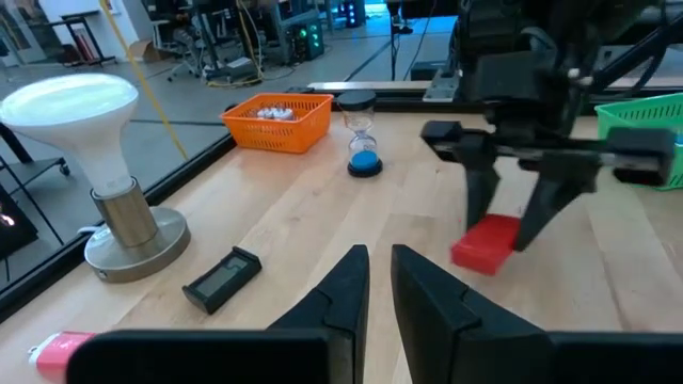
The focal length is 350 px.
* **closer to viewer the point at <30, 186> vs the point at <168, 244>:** The point at <168, 244>
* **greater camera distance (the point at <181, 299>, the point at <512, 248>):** The point at <181, 299>
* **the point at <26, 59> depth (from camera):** 422.3 cm
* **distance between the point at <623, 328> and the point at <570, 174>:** 10.9 cm
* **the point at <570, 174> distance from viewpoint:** 24.3 cm
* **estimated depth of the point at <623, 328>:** 23.1 cm
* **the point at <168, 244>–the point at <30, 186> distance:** 292.4 cm
